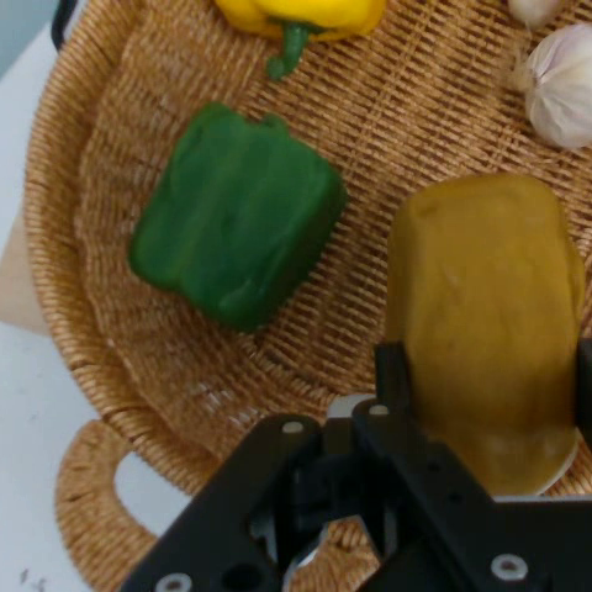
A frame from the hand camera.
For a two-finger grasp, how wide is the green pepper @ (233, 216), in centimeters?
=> 7.1cm.
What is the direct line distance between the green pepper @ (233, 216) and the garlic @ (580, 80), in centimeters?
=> 14.5cm.
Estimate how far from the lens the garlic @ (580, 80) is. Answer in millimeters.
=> 295mm.
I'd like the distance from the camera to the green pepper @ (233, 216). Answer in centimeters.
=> 27.7cm.
